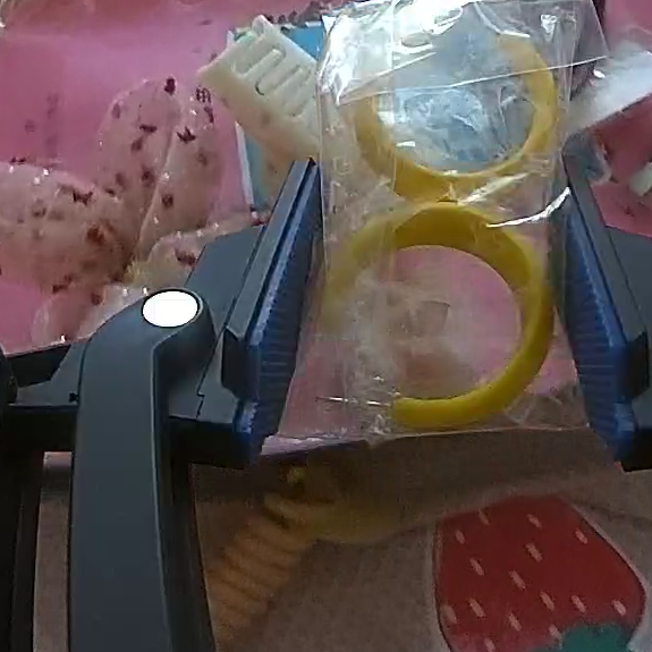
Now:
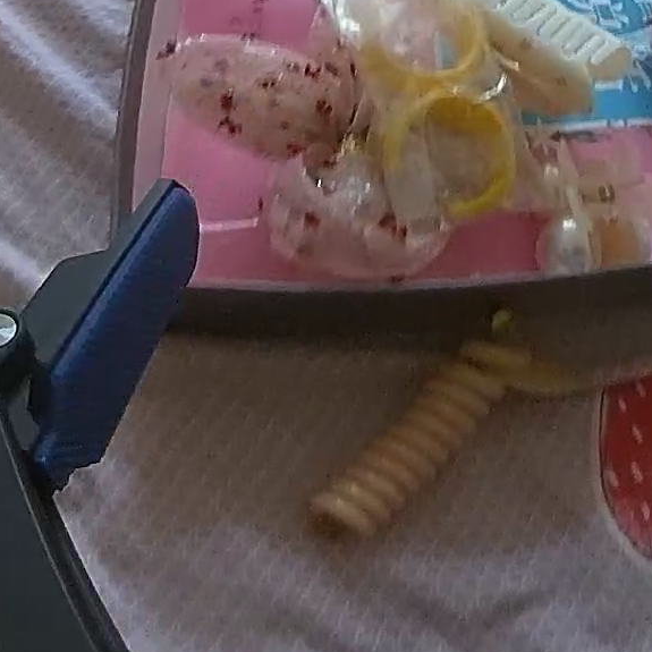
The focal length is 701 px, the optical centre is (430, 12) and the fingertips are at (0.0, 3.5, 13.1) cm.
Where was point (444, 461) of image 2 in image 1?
[259, 610]
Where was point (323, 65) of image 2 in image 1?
[106, 180]
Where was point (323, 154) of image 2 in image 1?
[95, 287]
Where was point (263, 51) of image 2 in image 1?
[32, 176]
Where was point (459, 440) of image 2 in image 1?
[272, 591]
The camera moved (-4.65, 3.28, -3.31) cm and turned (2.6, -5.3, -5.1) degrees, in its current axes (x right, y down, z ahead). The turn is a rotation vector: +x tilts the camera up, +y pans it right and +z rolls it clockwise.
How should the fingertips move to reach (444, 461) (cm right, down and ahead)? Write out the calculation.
Match in image 1: (259, 610)
Lens distortion: too large to triangulate
Estimated depth ≈ 14.7 cm
Right of the camera ≈ 0.3 cm
Down from the camera ≈ 11.0 cm
Offset = (right, down, depth) - fingertips = (0.3, 11.0, 14.7) - (0.0, 3.5, 13.1) = (0.3, 7.5, 1.6) cm
Between the fingers? no
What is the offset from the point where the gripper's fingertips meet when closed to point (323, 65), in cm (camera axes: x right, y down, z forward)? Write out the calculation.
Match in image 1: (106, 180)
Lens distortion: too large to triangulate
Estimated depth ≈ 20.7 cm
Right of the camera = (x - centre x) · depth / focal length = (323 - 430) · 20.7 / 701 = -3.2 cm
Down from the camera = (y - centre y) · depth / focal length = (65 - 12) · 20.7 / 701 = 1.6 cm
Offset = (right, down, depth) - fingertips = (-3.2, 1.6, 20.7) - (0.0, 3.5, 13.1) = (-3.2, -1.9, 7.6) cm
Between the fingers? no
